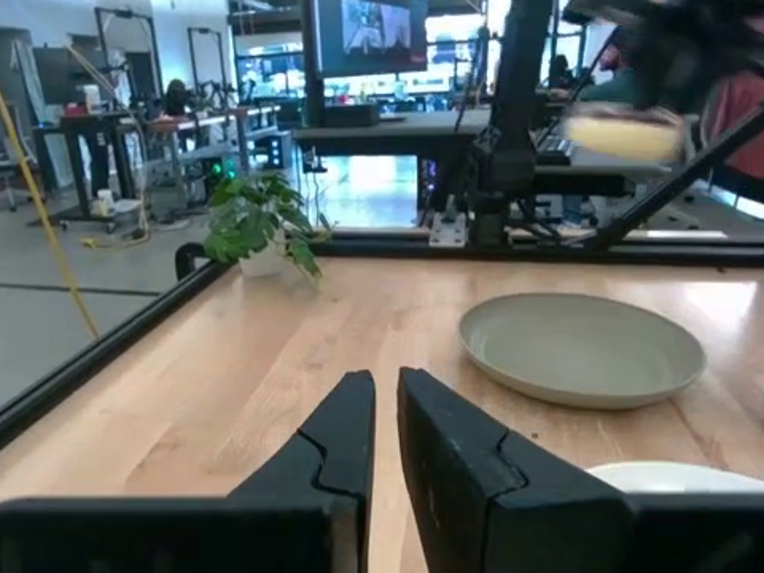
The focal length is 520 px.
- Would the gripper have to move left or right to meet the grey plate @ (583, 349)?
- For alignment with the grey plate @ (583, 349), the direction of travel is right.
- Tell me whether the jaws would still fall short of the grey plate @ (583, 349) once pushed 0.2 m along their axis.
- yep
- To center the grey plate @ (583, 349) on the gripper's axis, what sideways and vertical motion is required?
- The sideways and vertical offset from the gripper's axis to the grey plate @ (583, 349) is 0.212 m right and 0.149 m down.
